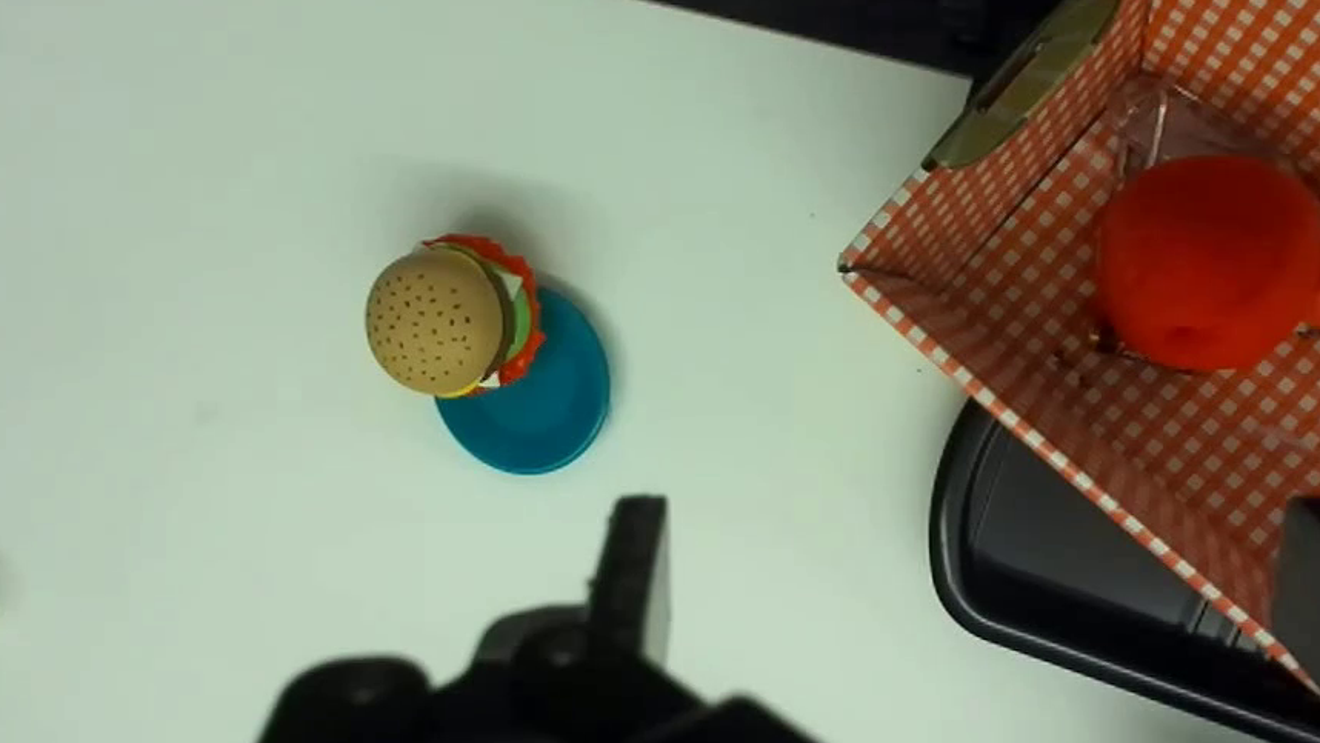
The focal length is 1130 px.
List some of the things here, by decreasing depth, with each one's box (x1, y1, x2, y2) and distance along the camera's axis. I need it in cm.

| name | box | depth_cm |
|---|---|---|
| blue plate | [437, 286, 609, 475] | 57.6 |
| toy hamburger | [366, 234, 545, 398] | 51.0 |

